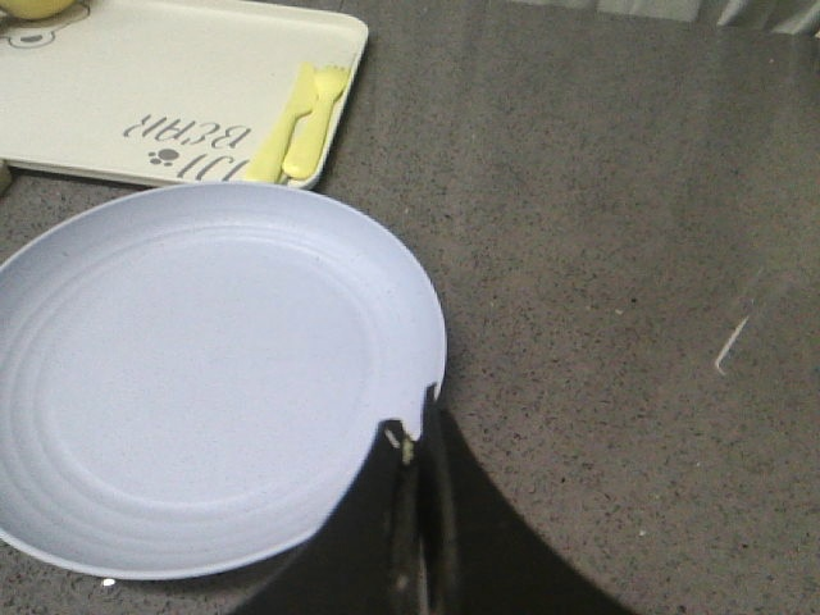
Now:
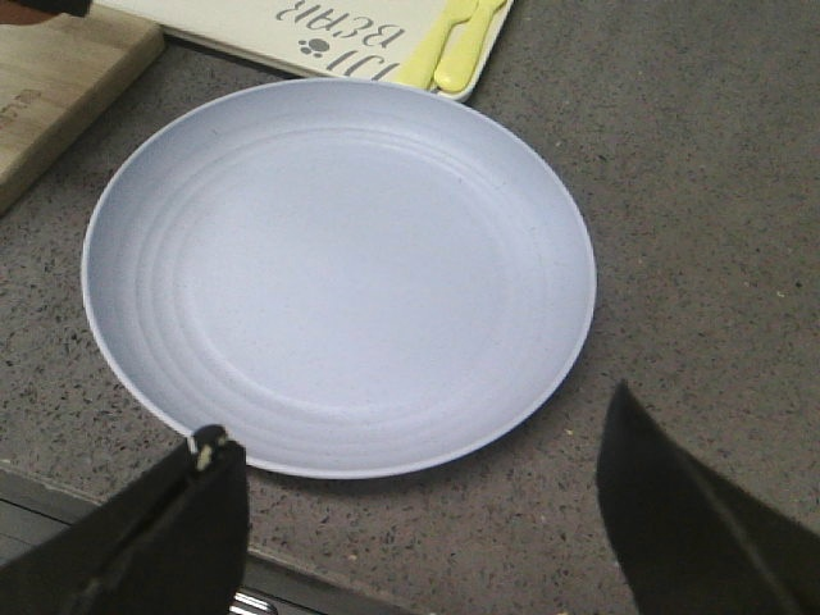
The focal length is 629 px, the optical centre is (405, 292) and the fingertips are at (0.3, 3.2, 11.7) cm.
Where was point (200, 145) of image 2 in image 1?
[51, 268]
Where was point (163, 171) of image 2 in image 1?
[14, 300]
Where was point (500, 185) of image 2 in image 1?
[354, 257]
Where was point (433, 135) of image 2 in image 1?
[286, 221]
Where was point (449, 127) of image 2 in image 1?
[299, 213]
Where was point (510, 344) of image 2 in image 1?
[379, 404]
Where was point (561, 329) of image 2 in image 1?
[422, 381]
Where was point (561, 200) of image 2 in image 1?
[408, 263]
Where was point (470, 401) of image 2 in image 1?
[346, 467]
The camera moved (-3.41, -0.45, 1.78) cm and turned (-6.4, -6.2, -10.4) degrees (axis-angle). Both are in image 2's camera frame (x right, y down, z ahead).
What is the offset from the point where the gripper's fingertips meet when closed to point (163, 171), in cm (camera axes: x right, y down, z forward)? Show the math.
Match in image 1: (14, 300)
Lens distortion: small
Without the rotation = (14, 300) rotated by (6.4, 6.2, 10.4) degrees = (110, 170)
Parallax in x = 110 - 163 = -53 px
Pixels from centre = 110 - 405 = -295 px
Depth = (focal length * move right - pixels from centre * move ahead) / parallax = (629 * (-3.41) - (-295) * 1.78) / (-53) = (-2144.89 - (-525.1)) / (-53) = -1619.79 / (-53) = 30.6 cm
Right of the camera = (x - centre x) * depth / focal length = (163 - 405) * 30.6 / 629 = -11.8 cm
Down from the camera = (y - centre y) * depth / focal length = (171 - 292) * 30.6 / 629 = -5.9 cm
Offset = (right, down, depth) - fingertips = (-11.8, -5.9, 30.6) - (0.3, 3.2, 11.7) = (-12.1, -9.1, 18.9) cm
Would closing now pinch that exact spot? no
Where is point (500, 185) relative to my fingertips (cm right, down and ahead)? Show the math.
Match in image 1: (354, 257)
Lens distortion: small
Without the rotation = (354, 257) rotated by (6.4, 6.2, 10.4) degrees = (435, 184)
Parallax in x = 435 - 500 = -65 px
Pixels from centre = 435 - 405 = 30 px
Depth = (focal length * move right - pixels from centre * move ahead) / parallax = (629 * (-3.41) - 30 * 1.78) / (-65) = (-2144.89 - 53.4) / (-65) = -2198.29 / (-65) = 33.8 cm
Right of the camera = (x - centre x) * depth / focal length = (500 - 405) * 33.8 / 629 = 5.1 cm
Down from the camera = (y - centre y) * depth / focal length = (185 - 292) * 33.8 / 629 = -5.7 cm
Offset = (right, down, depth) - fingertips = (5.1, -5.7, 33.8) - (0.3, 3.2, 11.7) = (4.8, -8.9, 22.1) cm
Would closing now pinch that exact spot? no
